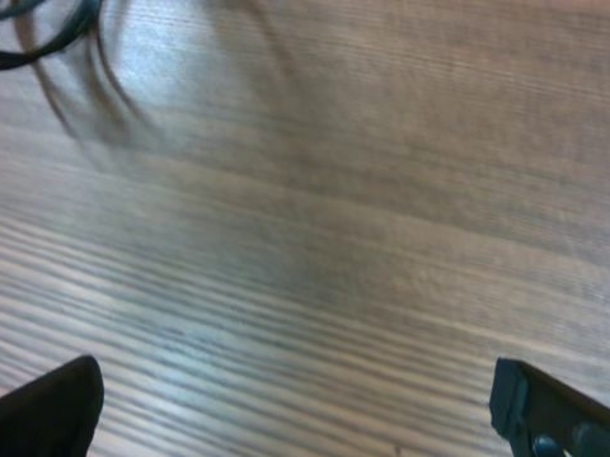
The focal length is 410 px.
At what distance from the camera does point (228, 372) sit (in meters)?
0.187

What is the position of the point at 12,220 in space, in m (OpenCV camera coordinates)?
(-0.148, -0.004, 0.206)

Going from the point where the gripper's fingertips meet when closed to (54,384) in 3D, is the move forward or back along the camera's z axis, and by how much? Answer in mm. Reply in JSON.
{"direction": "back", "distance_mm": 19}

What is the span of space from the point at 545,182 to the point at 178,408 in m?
0.185

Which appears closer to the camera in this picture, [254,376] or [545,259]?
[545,259]

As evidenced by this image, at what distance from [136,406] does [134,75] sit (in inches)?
6.17

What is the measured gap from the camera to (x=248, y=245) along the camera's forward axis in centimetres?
17.8

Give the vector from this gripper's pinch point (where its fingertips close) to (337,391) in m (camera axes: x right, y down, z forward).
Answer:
(0.014, 0.035, 0.081)

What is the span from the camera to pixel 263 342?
0.181m

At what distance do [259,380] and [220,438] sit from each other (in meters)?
0.037

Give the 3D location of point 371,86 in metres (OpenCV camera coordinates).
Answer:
(0.026, -0.055, 0.159)

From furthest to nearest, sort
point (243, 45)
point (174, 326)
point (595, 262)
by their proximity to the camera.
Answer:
point (174, 326), point (243, 45), point (595, 262)

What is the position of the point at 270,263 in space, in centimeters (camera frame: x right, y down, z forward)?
(-1.5, 1.5, 17.6)

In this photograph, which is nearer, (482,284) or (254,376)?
(482,284)

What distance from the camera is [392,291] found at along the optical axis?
16.6cm

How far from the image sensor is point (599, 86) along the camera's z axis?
141 millimetres

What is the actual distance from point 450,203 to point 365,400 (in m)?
0.089

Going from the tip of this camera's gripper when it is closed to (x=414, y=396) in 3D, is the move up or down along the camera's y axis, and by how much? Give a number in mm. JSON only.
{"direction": "down", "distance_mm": 34}

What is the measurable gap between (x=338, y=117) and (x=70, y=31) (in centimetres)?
13.2

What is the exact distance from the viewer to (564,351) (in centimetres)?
15.3

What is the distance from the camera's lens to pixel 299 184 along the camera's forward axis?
0.557 feet

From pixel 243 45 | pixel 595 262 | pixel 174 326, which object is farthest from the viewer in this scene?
pixel 174 326

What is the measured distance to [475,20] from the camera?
0.148 metres

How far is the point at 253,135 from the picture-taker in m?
0.172

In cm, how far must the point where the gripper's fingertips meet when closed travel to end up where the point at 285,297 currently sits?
8.2

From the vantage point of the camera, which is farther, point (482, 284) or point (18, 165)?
point (18, 165)

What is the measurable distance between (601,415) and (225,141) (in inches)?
5.98
